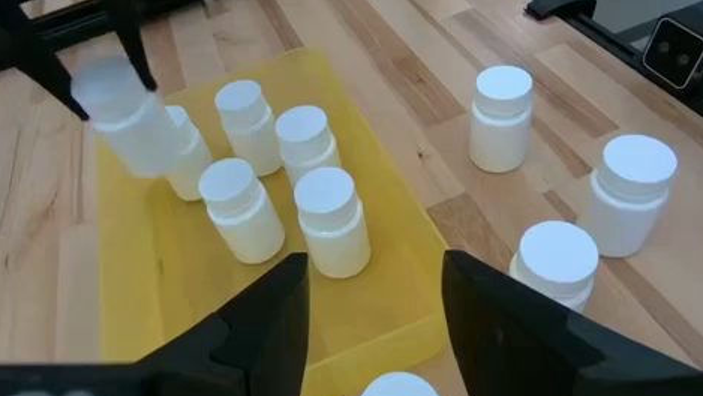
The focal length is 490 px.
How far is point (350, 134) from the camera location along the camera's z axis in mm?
373

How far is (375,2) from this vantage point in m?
0.546

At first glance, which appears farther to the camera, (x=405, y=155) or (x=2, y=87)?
(x=2, y=87)

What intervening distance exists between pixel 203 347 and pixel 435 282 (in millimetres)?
260

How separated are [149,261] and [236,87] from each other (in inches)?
5.66

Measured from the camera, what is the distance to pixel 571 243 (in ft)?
0.776

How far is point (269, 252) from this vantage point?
0.335 m

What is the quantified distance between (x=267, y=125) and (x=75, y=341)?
20.1 centimetres

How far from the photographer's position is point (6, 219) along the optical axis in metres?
0.413

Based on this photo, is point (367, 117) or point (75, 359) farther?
point (367, 117)

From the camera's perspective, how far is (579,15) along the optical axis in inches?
18.44

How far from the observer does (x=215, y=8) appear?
0.601 meters

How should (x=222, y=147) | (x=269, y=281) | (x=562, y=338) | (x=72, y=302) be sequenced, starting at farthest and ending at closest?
(x=222, y=147), (x=72, y=302), (x=269, y=281), (x=562, y=338)

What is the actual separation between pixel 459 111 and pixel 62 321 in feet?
1.128

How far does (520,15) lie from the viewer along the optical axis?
1.581ft

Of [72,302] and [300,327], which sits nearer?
[300,327]

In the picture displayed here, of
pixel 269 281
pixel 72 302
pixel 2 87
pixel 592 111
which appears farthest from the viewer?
pixel 2 87

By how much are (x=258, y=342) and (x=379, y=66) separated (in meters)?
0.430

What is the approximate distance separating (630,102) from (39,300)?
476mm

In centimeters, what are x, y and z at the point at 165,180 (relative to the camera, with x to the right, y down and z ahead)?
(-16.0, -1.5, 41.1)

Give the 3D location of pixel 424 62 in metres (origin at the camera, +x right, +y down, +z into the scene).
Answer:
(0.069, -0.128, 0.460)

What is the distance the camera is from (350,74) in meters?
0.468

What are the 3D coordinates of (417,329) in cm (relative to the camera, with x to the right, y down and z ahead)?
(3.1, 6.3, 23.4)
